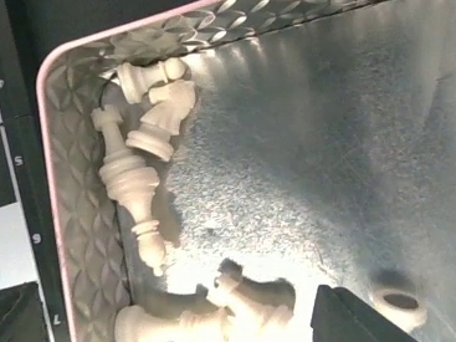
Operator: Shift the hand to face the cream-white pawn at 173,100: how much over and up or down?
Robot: 0.001 m to the left, 0.008 m up.
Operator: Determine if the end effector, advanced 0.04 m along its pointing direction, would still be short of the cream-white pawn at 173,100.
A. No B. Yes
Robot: B
